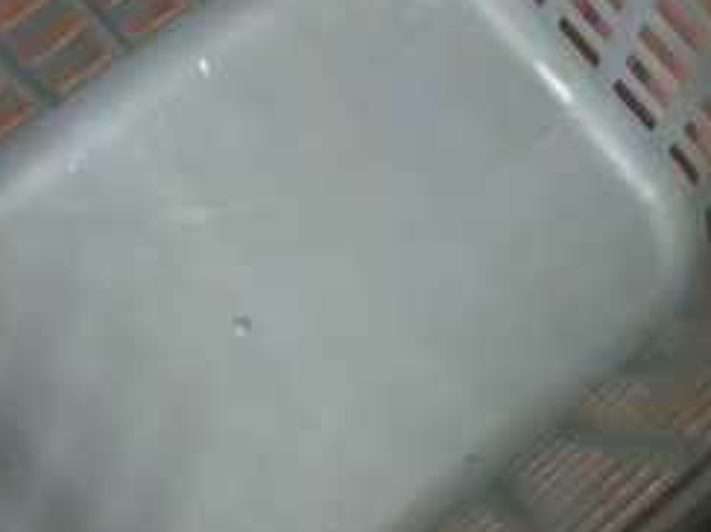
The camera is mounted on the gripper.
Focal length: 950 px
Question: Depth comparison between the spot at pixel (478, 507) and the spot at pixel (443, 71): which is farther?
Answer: The spot at pixel (443, 71)

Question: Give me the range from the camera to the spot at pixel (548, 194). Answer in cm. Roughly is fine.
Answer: 42 centimetres

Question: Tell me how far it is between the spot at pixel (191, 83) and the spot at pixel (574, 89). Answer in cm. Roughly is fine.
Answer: 17 centimetres

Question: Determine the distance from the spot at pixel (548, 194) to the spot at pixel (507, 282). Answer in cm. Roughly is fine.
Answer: 4 centimetres

